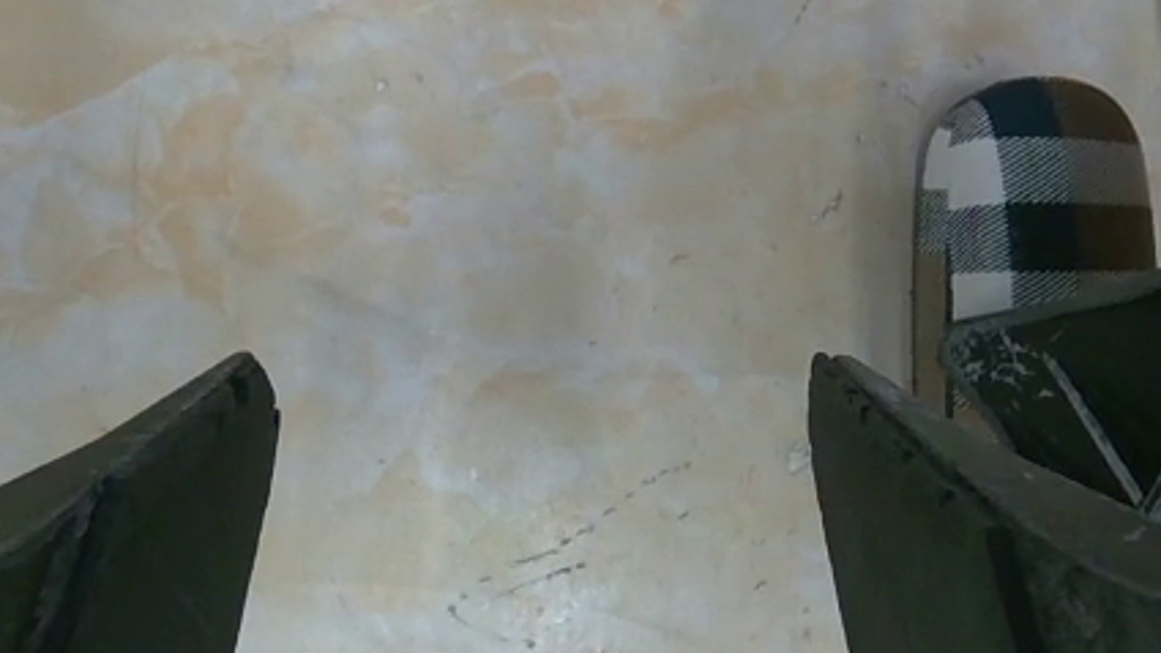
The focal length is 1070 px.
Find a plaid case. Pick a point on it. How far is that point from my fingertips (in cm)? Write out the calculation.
Where the fingertips would meet: at (542, 385), depth ≈ 14.9 cm
Plaid case: at (1033, 206), depth ≈ 25.9 cm
Ahead = object depth − fingertip depth = 25.9 − 14.9 = 11.0 cm
Right of the fingertips ≈ 12.1 cm
Down from the fingertips ≈ -2.9 cm
Straight-line distance = √(ahead² + right² + down²) = √(11.0² + 12.1² + (-2.9)²) = 16.6 cm
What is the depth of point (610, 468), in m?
0.257
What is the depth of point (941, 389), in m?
0.278
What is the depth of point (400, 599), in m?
0.239
